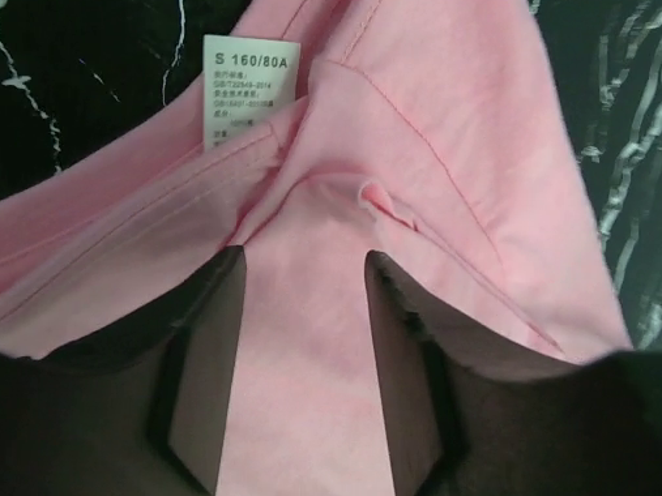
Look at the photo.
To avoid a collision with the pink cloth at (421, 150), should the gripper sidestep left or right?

left

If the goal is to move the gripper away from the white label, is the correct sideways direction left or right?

right

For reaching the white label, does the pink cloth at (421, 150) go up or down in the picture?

up

